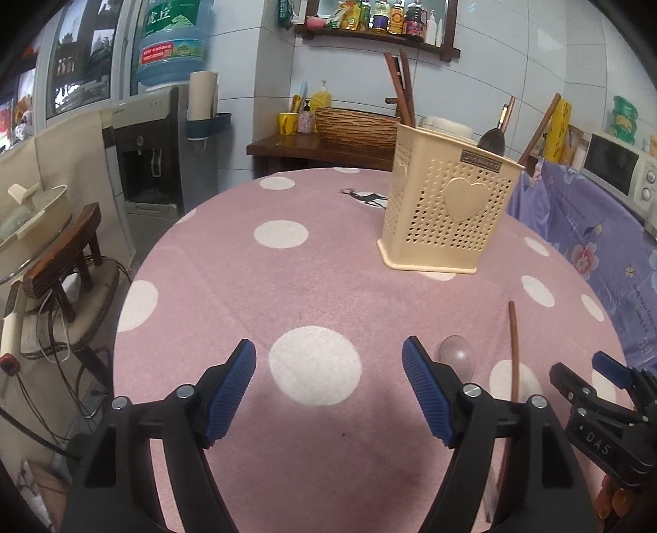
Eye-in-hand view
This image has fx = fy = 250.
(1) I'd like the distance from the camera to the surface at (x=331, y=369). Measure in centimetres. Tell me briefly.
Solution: The z-distance from the camera to the surface at (x=331, y=369) is 17.7 cm.
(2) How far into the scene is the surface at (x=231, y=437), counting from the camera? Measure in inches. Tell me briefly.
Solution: Relative to the camera, the surface at (x=231, y=437) sits at a depth of 5.0 in.
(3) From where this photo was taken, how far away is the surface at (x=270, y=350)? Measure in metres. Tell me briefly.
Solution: In camera coordinates, the surface at (x=270, y=350) has a depth of 0.184 m.
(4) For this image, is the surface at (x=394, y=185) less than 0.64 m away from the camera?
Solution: yes
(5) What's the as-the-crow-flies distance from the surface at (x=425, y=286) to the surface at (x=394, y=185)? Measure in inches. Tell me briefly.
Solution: The surface at (x=425, y=286) and the surface at (x=394, y=185) are 4.5 in apart.
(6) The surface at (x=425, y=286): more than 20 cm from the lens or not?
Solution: yes
